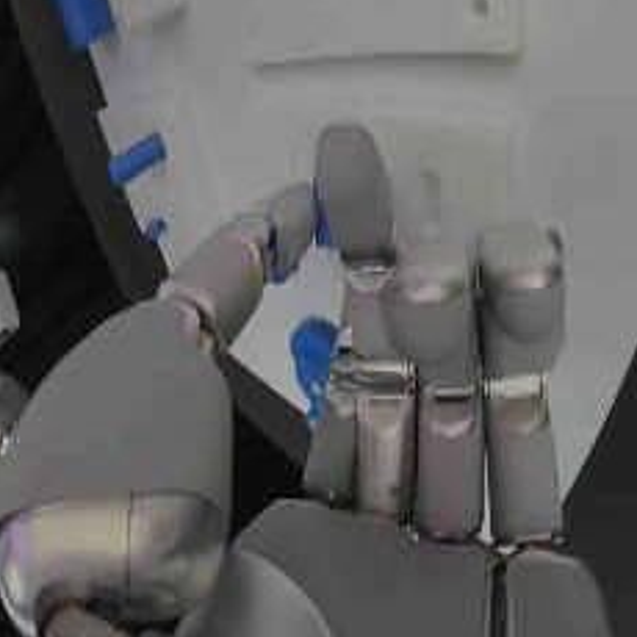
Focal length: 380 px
Q1. Where along the depth axis is the point at (574, 358), counting from the camera? Measure in meters.
A1. 0.124 metres

Q2. farther from camera: the point at (253, 358) or the point at (541, 198)?
A2. the point at (253, 358)

Q3. What's the range from the camera to the point at (67, 330)? Measure in meters.
A3. 1.163 metres

Q4. Straight-line distance, the point at (574, 358) to the point at (541, 198)? Measure in meters.
A4. 0.053 metres

Q5. How far off is the point at (618, 314) from the point at (67, 330)? Measure in meters.
A5. 1.446 metres

Q6. how far away is the point at (605, 120) from the camera in this shot
Measure in meters.
A6. 0.080 metres

Q7. Work out how far the point at (618, 314) is from the camera's viewpoint. Measure in meters.
A7. 0.104 metres

